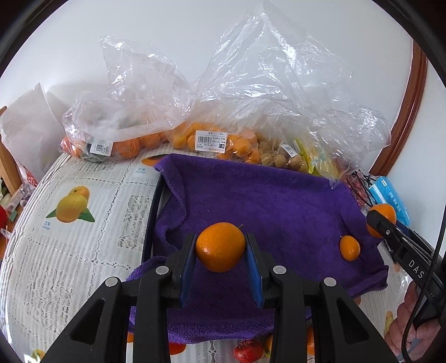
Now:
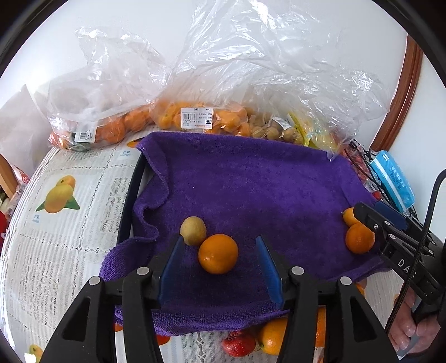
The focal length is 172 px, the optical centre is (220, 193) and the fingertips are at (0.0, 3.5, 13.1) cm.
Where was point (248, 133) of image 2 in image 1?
[257, 159]
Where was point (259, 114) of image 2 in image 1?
[270, 142]
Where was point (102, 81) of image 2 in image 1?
[129, 101]
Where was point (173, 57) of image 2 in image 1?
[194, 77]
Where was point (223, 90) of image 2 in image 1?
[238, 118]
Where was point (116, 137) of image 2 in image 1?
[131, 153]
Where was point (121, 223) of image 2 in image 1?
[143, 243]
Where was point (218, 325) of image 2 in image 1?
[232, 335]
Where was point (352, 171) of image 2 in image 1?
[352, 197]
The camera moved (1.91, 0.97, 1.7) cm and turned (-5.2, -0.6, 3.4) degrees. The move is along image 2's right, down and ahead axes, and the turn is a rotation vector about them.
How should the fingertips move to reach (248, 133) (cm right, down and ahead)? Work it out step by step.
Same point in image 1: (257, 159)
Lens distortion: small
Corrected for the turn = (257, 159) rotated by (5.2, 0.6, -3.4) degrees = (257, 140)
Shift in x = 257 − 248 = 9 px, too small to triangulate
Depth ≈ 28.2 cm
Right of the camera ≈ 4.8 cm
Down from the camera ≈ -10.4 cm
From the fingertips = (right, down, depth) − fingertips = (4.8, -10.4, 28.2) − (0.0, 3.5, 13.1) = (4.8, -13.9, 15.1) cm
Between the fingers? no
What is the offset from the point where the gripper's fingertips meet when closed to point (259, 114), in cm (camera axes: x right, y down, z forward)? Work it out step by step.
Same point in image 1: (270, 142)
Lens distortion: too large to triangulate
Depth ≈ 28.6 cm
Right of the camera ≈ 7.2 cm
Down from the camera ≈ -14.6 cm
From the fingertips = (right, down, depth) − fingertips = (7.2, -14.6, 28.6) − (0.0, 3.5, 13.1) = (7.2, -18.1, 15.5) cm
Between the fingers? no
